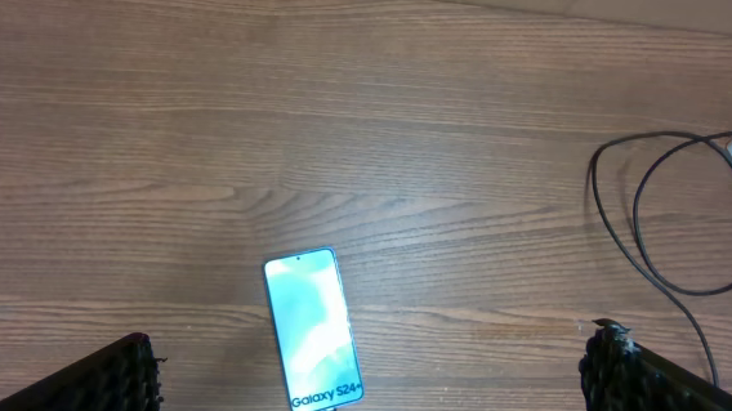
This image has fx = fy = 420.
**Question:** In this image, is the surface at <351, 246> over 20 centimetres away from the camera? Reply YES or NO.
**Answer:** YES

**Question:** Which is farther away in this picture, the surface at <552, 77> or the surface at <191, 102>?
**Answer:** The surface at <552, 77>

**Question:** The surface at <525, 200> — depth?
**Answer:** Around 49.6 centimetres

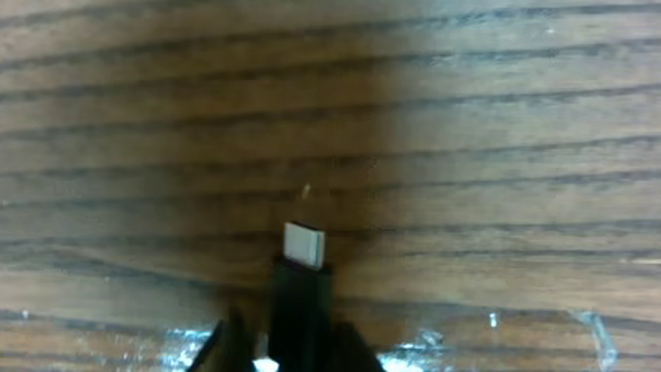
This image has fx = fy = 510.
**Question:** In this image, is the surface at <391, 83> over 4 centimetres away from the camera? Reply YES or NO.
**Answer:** YES

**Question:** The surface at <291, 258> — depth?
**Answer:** Around 9.6 centimetres

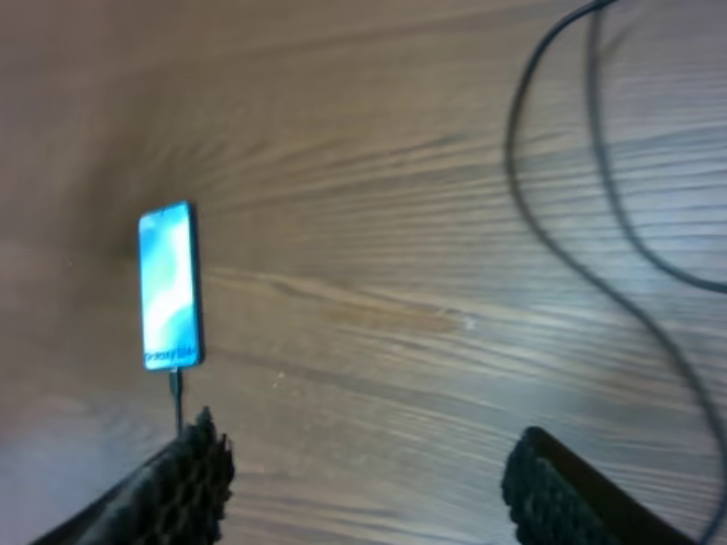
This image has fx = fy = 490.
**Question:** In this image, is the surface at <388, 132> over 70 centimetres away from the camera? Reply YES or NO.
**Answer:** NO

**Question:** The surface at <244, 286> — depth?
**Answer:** Around 45.0 centimetres

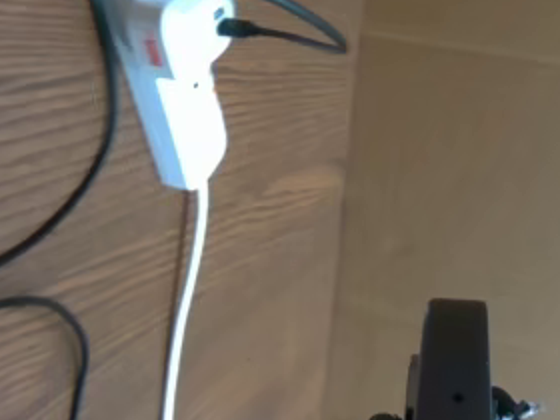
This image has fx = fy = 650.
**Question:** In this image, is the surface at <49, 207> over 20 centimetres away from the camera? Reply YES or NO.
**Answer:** YES

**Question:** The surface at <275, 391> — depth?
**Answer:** Around 79.0 centimetres

